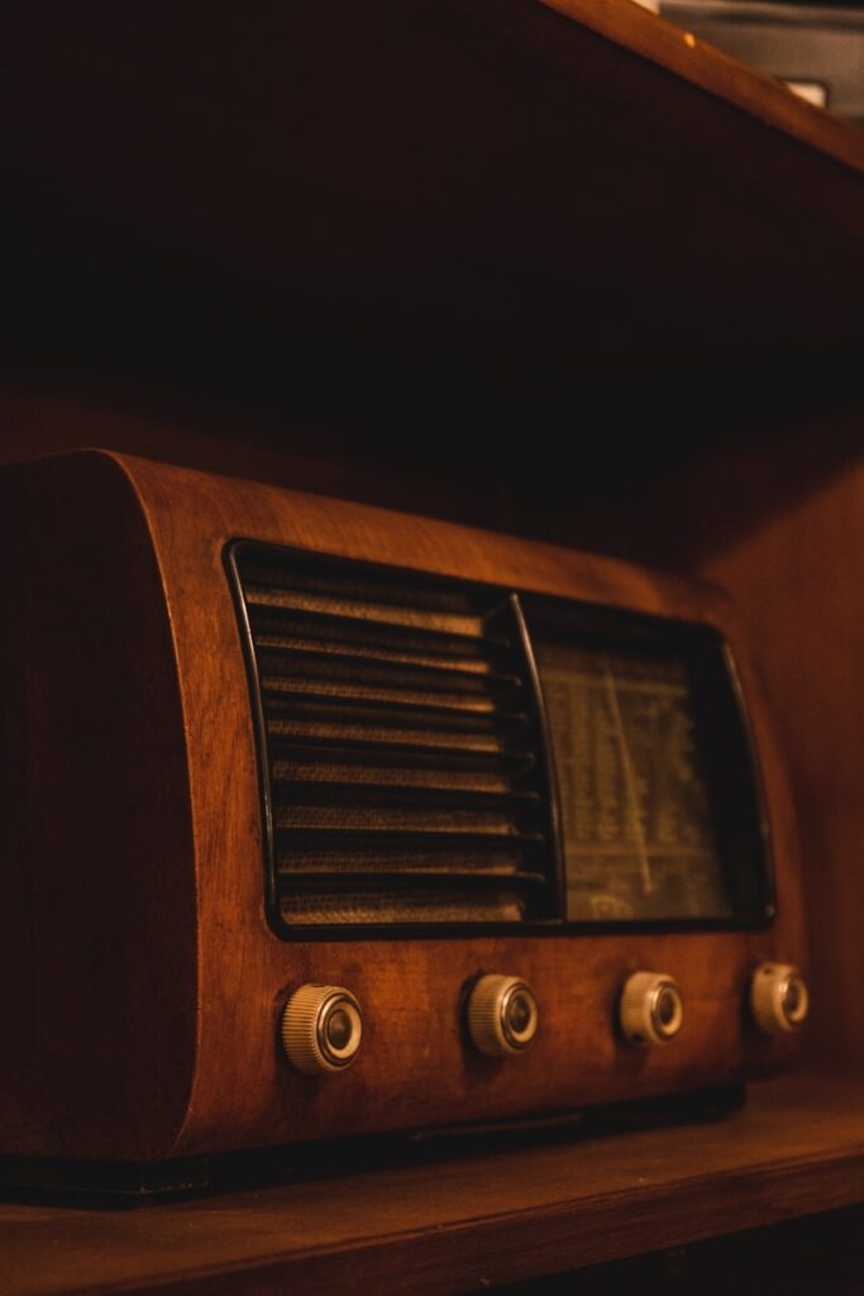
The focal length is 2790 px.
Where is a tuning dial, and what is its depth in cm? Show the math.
Position in the image: (321, 1028)
Edges: (316, 1075), (325, 985)
Apparent size = √((325 - 316)² + (1075 - 985)²) = 90 px
Actual size ≈ 3.6 cm
Distance = focal length × actual size / apparent size = 2790 × 3.6 / 90 = 111.6 cm
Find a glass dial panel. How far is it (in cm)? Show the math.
Position in the image: (631, 786)
Edges: (600, 648), (662, 920)
Apparent size = √((662 - 600)² + (920 - 648)²) = 279 px
Actual size ≈ 13.7 cm
Distance = focal length × actual size / apparent size = 2790 × 13.7 / 279 = 137.0 cm
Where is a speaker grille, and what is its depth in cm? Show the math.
Position in the image: (392, 748)
Edges: (319, 557), (467, 923)
Apparent size = √((467 - 319)² + (923 - 557)²) = 395 px
Actual size ≈ 17.2 cm
Distance = focal length × actual size / apparent size = 2790 × 17.2 / 395 = 121.5 cm
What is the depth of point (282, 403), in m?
1.545
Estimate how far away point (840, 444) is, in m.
1.566
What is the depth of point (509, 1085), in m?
1.212
